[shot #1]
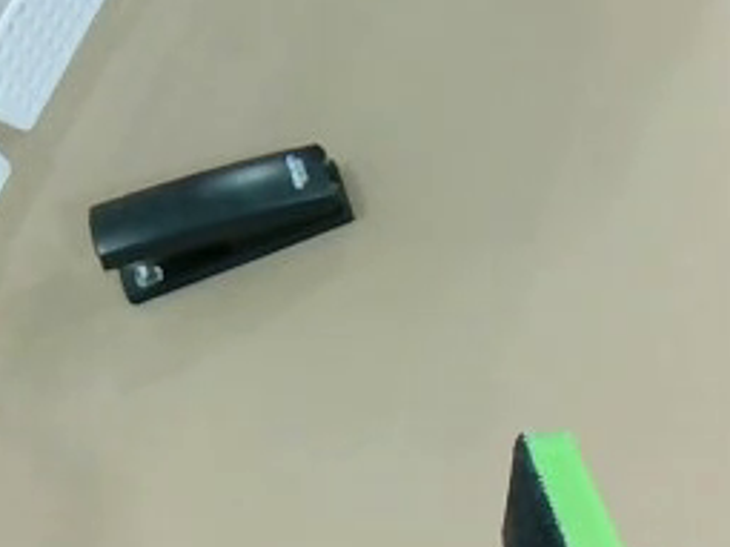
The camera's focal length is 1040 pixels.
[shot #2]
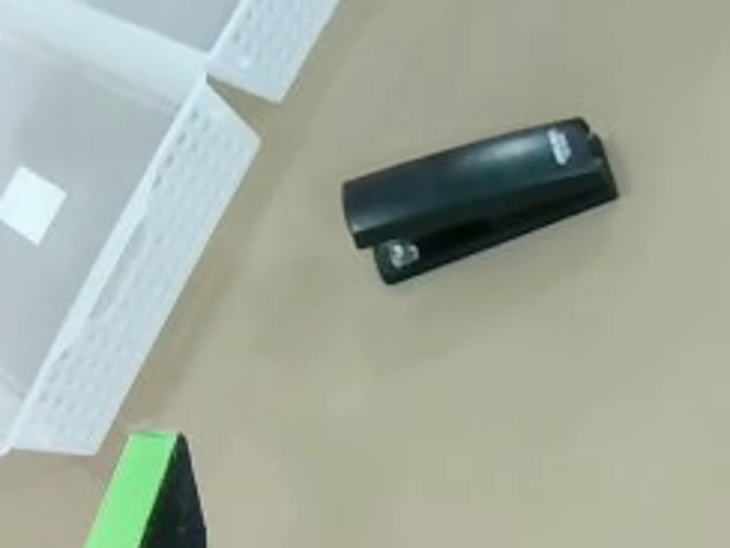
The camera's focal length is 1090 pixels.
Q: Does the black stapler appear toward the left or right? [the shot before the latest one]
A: left
